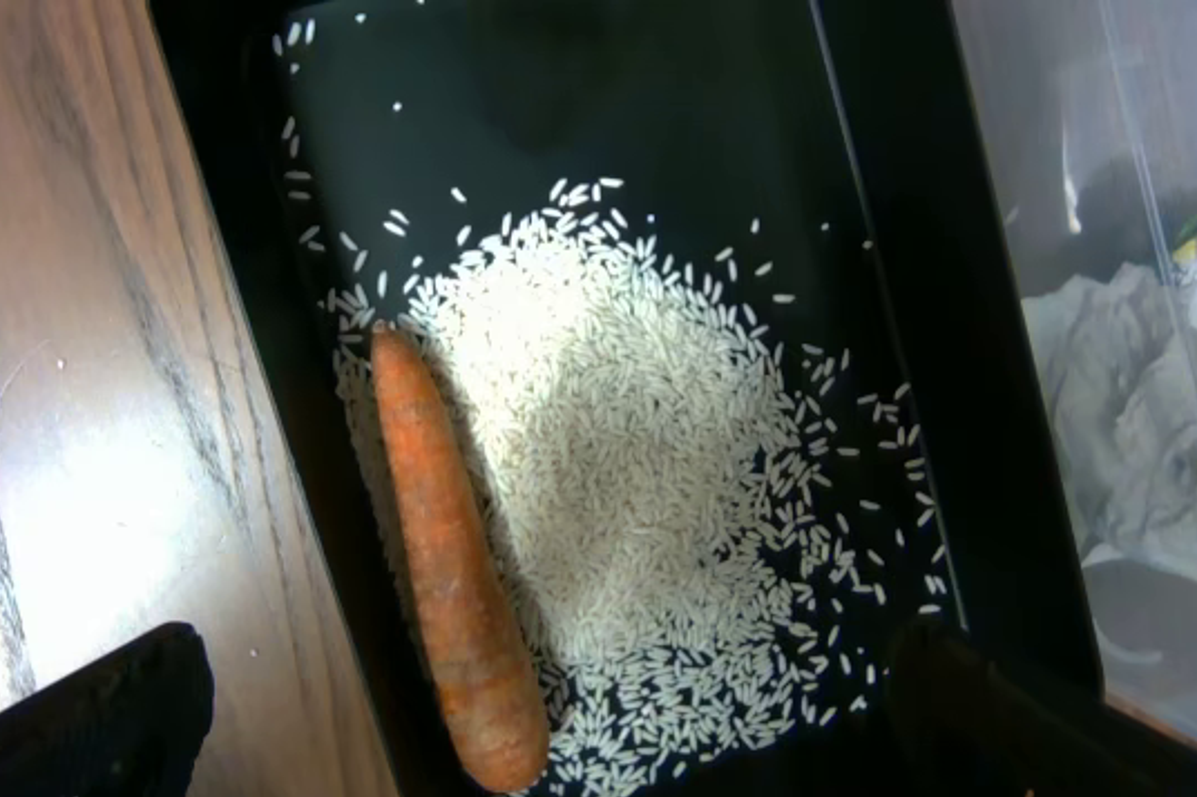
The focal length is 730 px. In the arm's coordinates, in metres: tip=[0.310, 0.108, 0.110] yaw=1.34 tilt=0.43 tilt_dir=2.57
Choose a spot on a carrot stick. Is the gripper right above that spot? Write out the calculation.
Carrot stick: at (490, 699)
Spot straight below the gripper: (482, 510)
Gap right in the image ≈ 0.002 m
Gap up in the image ≈ -0.048 m
Image right, in the arm's axes = (cos(yaw), sin(yaw)) = (cos(1.34), sin(1.34)) = (0.229, 0.973)
Image up, in the arm's axes = (-sin(yaw), cos(yaw)) = (-0.973, 0.229)
Move = gap right × image right + gap up × image up = 0.002 × (0.229, 0.973) + (-0.048) × (-0.973, 0.229) = (0.047, -0.009) m
New position = tip + move = (0.310, 0.108) + (0.047, -0.009) = (0.357, 0.099) m
Distance to move = √(0.047² + (-0.009)²) = 0.048 m
Lined up (within 0.02 m)? 0.048 ≥ 0.02, so no
